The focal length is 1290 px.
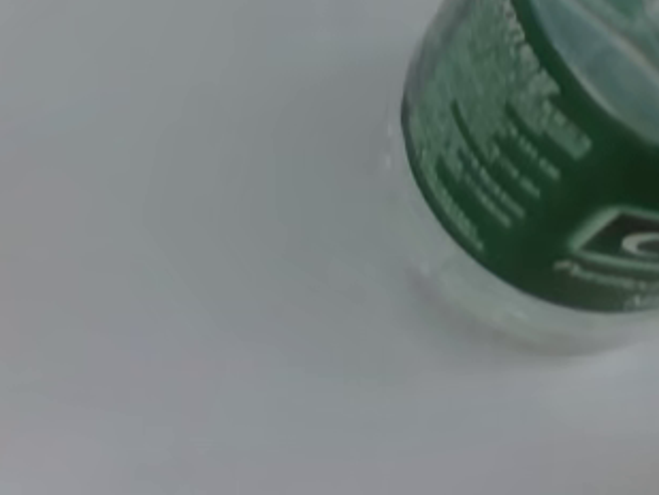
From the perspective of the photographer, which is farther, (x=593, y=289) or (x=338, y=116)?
(x=338, y=116)

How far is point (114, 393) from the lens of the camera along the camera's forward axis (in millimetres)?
204

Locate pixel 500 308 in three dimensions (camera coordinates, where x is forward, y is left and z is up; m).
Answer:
(0.200, -0.026, -0.009)

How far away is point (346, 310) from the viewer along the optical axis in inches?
8.51

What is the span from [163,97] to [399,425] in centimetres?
6.9

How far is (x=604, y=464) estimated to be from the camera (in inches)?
8.50

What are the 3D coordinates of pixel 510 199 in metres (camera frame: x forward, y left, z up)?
(0.172, -0.024, 0.006)

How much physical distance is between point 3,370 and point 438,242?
7.1 cm

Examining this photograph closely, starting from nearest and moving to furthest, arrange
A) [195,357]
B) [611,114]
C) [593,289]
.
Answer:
[611,114]
[593,289]
[195,357]

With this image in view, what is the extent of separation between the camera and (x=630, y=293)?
0.183 metres

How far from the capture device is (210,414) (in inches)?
8.10

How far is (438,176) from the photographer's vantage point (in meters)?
0.186

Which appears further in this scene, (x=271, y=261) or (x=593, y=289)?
(x=271, y=261)

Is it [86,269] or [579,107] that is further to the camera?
[86,269]

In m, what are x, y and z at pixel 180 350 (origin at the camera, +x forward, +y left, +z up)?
(0.208, 0.024, -0.017)

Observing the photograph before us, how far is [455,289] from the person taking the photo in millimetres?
205

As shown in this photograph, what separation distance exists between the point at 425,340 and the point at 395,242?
0.058ft

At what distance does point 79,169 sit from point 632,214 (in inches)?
3.84

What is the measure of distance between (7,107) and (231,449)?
0.069 metres

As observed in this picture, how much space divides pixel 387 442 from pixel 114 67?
79mm

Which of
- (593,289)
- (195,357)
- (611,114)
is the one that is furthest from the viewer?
(195,357)

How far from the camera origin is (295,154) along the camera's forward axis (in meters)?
0.224

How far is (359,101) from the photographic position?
0.230 metres
